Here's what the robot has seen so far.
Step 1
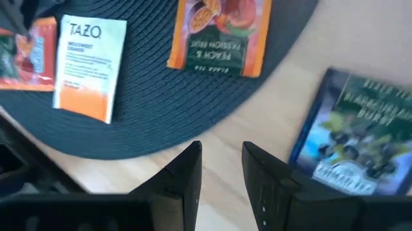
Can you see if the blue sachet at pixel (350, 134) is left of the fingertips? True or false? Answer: false
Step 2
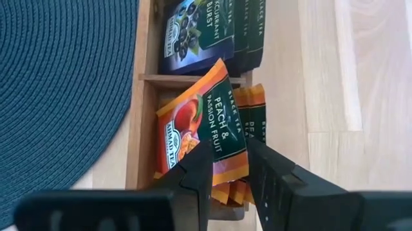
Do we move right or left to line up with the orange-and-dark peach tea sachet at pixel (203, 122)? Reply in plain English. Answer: With respect to the fingers, the orange-and-dark peach tea sachet at pixel (203, 122) is located on the left.
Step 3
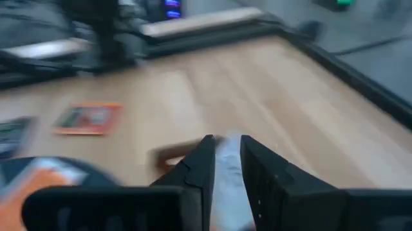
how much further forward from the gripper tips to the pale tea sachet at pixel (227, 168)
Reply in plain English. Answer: The gripper's remaining advance to be level with the pale tea sachet at pixel (227, 168) is 4.8 cm.
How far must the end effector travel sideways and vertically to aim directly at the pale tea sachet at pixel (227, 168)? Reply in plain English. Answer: To face the pale tea sachet at pixel (227, 168) head-on, the hand should translate 0.7 cm to the right and 4.5 cm down.
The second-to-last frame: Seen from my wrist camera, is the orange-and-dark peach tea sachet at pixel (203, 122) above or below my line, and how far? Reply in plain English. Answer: For the arm to point straight at the orange-and-dark peach tea sachet at pixel (203, 122), its up/down shift in the gripper's own frame is 1.1 cm up.
